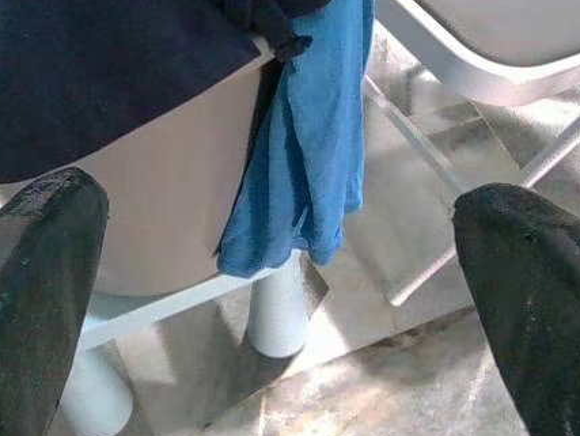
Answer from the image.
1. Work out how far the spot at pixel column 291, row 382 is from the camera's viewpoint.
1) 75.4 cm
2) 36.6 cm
1
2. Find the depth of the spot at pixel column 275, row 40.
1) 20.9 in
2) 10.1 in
2
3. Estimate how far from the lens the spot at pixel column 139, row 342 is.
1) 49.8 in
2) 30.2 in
2
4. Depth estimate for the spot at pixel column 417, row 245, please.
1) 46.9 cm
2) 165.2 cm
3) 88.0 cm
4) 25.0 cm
3
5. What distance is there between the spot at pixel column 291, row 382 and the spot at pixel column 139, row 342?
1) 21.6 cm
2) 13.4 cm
1
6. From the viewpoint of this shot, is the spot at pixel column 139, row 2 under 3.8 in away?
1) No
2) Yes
1
